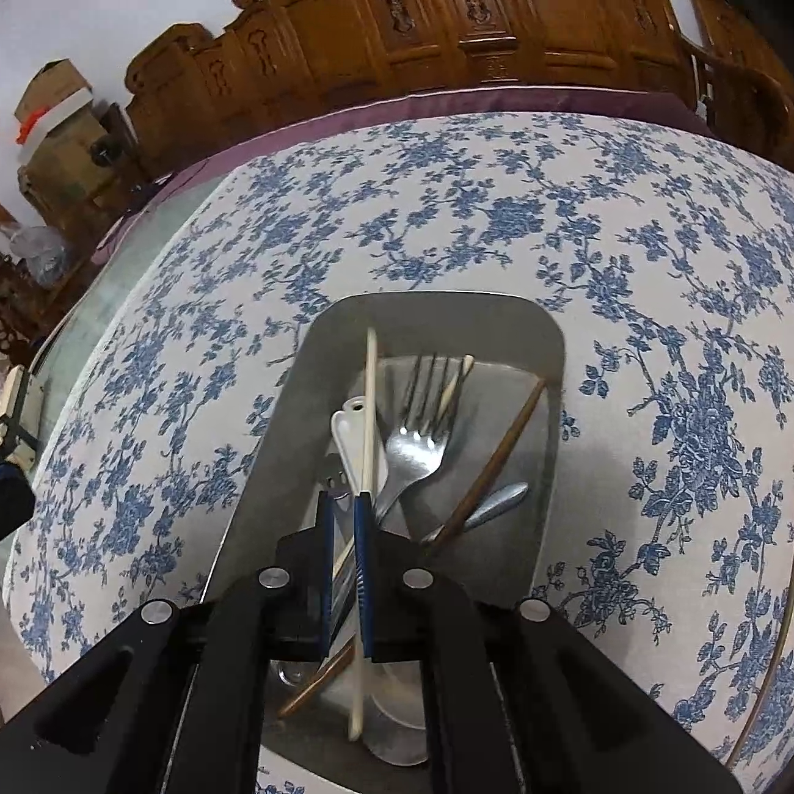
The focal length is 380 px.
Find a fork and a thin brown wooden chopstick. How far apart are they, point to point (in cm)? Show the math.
Fork: at (416, 447), depth ≈ 16.3 cm
Thin brown wooden chopstick: at (507, 444), depth ≈ 16.9 cm
Offset in the image plane ≈ 4.8 cm
Depth offset = 16.9 - 16.3 = 0.6 cm
Straight-line distance = sqrt(offset in the image plane^2 + depth offset^2) = sqrt(4.8^2 + 0.6^2) = 4.8 cm
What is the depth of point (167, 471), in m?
0.26
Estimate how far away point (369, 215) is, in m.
0.31
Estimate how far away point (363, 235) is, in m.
0.30
